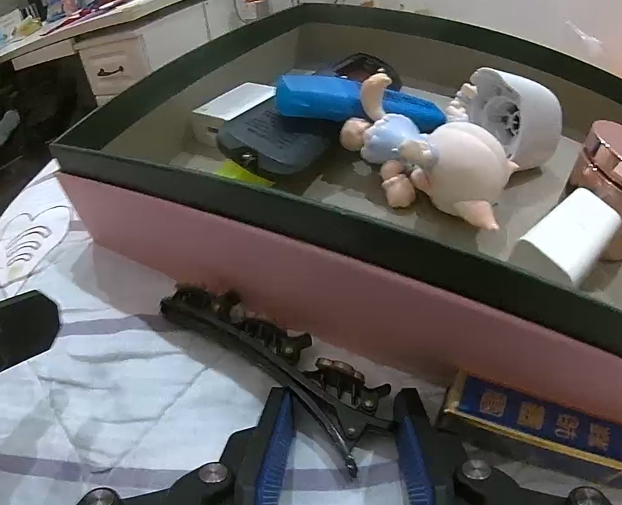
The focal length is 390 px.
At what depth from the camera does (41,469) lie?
0.324 feet

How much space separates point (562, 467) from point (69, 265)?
22.3cm

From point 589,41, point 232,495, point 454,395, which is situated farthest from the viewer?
point 589,41

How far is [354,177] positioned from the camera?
189 mm

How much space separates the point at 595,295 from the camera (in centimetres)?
13.4

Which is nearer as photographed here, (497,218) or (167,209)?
(167,209)

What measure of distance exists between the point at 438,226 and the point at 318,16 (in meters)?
0.220

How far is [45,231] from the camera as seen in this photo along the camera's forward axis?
18.6 centimetres

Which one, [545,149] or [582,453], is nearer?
[582,453]

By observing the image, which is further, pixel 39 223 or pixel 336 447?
pixel 39 223

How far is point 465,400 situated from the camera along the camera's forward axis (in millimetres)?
97

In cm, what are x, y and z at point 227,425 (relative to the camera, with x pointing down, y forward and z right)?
(5.5, 11.3, -2.8)

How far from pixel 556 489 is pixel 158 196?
0.530 feet

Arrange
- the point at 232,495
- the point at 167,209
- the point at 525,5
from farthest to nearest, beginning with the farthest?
the point at 525,5 > the point at 167,209 > the point at 232,495

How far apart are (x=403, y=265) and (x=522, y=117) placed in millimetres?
125

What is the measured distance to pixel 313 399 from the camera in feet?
0.374

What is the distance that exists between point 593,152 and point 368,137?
0.101 metres

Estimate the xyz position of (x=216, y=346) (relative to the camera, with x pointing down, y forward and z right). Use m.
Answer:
(0.033, 0.133, -0.034)

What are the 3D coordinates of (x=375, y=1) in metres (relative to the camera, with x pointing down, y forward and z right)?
(-0.780, 0.993, 0.177)

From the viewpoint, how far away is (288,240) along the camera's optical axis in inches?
4.05

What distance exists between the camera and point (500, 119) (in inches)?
6.69

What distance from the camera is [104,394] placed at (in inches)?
4.74

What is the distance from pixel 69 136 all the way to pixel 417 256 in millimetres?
158
